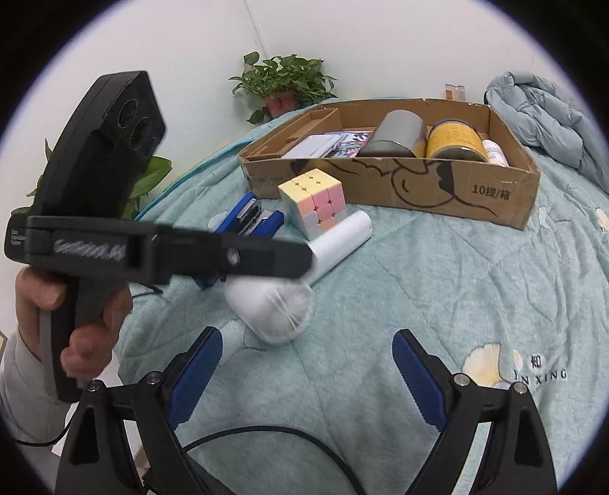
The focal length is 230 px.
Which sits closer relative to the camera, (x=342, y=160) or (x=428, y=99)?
(x=342, y=160)

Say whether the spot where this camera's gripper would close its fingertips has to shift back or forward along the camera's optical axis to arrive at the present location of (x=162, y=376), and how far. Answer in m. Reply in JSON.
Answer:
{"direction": "back", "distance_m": 0.062}

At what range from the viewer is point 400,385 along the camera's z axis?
13.5cm

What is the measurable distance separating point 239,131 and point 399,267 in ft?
3.42

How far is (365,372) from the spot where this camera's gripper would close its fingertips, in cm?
6.3

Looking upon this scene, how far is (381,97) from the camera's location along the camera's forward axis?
0.82 meters

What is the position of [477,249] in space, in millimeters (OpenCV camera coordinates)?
(173, -12, 190)

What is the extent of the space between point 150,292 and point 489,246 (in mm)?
431

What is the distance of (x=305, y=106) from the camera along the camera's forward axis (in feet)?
3.11

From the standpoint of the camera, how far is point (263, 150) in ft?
1.30

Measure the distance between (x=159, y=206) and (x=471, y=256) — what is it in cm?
57.8

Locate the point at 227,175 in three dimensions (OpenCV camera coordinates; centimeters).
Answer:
(-19.7, -21.5, 53.2)

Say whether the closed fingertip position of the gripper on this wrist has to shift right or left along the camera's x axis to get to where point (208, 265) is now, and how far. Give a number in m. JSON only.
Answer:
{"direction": "left", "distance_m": 0.042}

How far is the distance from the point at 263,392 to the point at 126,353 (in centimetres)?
20.3

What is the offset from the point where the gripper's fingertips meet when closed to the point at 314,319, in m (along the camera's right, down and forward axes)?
(0.006, 0.013, 0.066)

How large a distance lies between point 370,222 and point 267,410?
19.9 centimetres

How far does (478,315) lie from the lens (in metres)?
0.15

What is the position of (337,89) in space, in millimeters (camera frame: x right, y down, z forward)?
(147, -817, 882)

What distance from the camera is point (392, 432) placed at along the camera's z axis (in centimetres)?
11.4

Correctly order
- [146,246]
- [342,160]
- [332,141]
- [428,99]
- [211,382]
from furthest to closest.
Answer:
[428,99], [332,141], [342,160], [211,382], [146,246]

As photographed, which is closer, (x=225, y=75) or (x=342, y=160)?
(x=342, y=160)

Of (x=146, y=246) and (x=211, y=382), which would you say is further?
(x=211, y=382)

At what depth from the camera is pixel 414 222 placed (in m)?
0.24

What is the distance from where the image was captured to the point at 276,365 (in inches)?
6.80

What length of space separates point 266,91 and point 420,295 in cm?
101.7

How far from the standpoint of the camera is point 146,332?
0.756 ft

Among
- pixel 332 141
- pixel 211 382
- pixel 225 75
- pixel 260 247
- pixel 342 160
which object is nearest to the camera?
pixel 260 247
